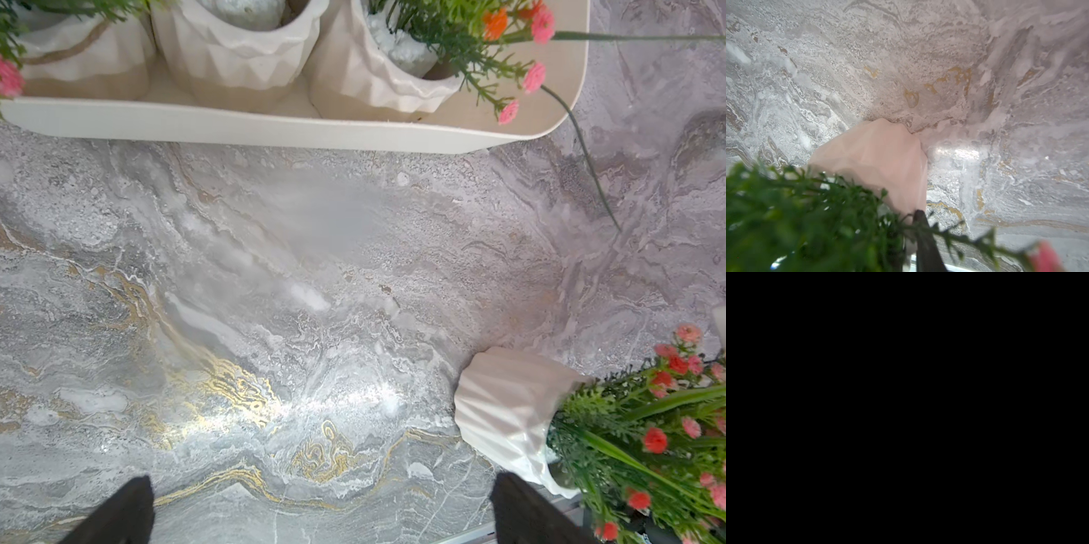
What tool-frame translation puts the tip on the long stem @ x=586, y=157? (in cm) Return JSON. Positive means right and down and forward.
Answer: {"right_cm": 24.8, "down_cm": -4.5, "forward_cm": 28.7}
